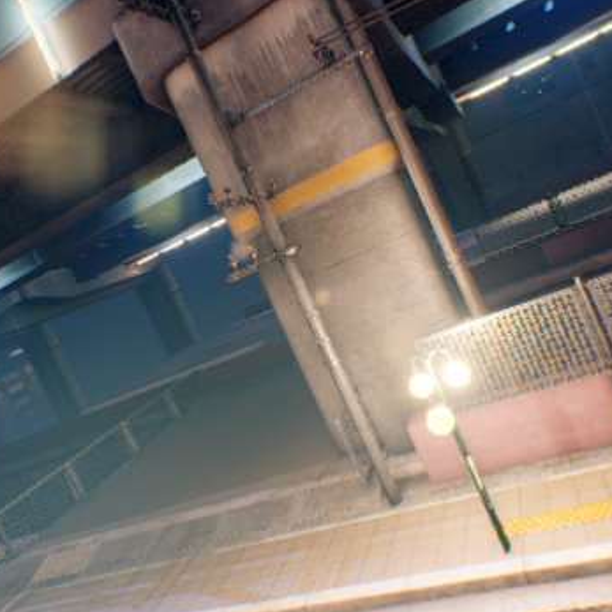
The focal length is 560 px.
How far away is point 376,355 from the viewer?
33.1 feet

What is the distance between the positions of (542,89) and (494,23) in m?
32.3

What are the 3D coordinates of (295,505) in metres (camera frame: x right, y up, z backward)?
(-0.20, -3.36, -9.79)

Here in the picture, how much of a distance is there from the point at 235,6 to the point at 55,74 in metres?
4.54

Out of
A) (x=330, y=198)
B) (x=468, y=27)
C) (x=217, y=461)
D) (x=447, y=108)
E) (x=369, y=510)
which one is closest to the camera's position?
(x=369, y=510)

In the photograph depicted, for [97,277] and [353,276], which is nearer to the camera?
[353,276]

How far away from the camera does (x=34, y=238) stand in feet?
58.9

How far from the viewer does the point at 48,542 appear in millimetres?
13498

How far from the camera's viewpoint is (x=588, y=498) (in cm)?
697

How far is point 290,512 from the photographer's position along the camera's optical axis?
31.8ft

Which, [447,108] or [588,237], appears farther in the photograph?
[447,108]

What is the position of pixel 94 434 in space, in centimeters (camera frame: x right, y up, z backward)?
(-926, -554, -2459)

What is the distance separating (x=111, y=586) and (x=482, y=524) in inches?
265

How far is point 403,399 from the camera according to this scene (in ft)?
33.3

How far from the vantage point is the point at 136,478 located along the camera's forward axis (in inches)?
607

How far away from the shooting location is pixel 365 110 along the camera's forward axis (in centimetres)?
911

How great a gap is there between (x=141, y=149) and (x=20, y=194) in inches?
182

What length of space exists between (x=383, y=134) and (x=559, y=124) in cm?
4250

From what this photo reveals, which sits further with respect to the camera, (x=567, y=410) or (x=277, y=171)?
(x=277, y=171)

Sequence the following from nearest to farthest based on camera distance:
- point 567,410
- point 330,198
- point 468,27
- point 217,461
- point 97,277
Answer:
point 567,410 → point 330,198 → point 217,461 → point 468,27 → point 97,277

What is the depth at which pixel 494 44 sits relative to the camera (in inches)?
1042

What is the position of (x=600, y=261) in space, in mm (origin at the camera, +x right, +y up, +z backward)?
(8543, 1331, -16696)

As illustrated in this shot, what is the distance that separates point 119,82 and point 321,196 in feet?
22.8
